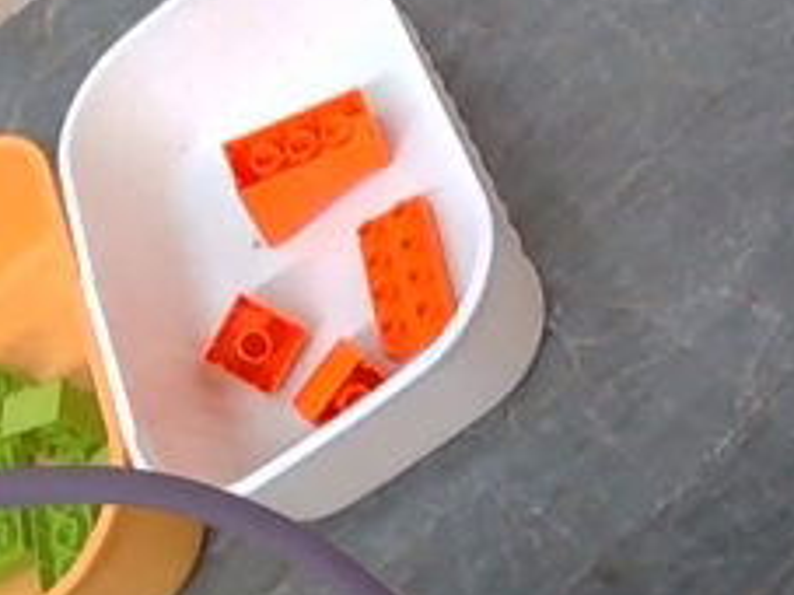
In the robot's view, is the orange lego at (320, 152) wider than 2 cm?
yes
To reach the orange lego at (320, 152) in this image, which way should the orange two-by-four brick at (257, 344) go vertically?
up
